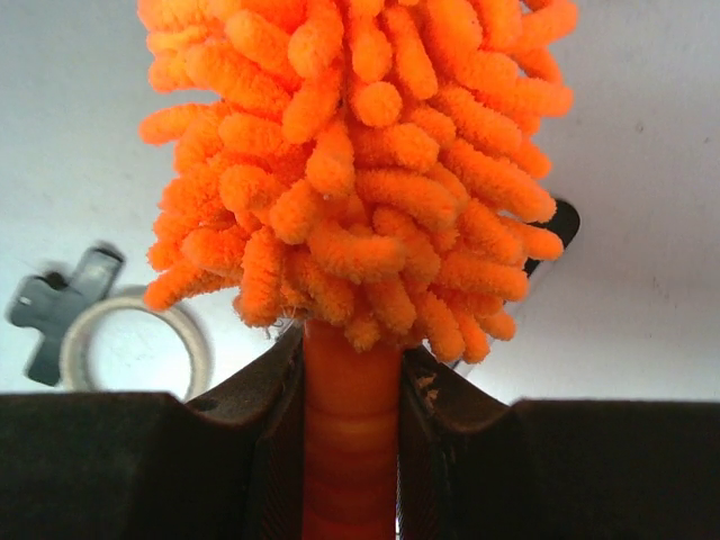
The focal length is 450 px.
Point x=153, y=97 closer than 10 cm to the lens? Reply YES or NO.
NO
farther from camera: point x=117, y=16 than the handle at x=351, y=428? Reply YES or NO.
YES
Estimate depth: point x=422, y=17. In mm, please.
88 mm
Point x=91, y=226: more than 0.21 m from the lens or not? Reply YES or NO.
YES
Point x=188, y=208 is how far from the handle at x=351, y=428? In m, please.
0.061 m
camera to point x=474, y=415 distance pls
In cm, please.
7.5 cm
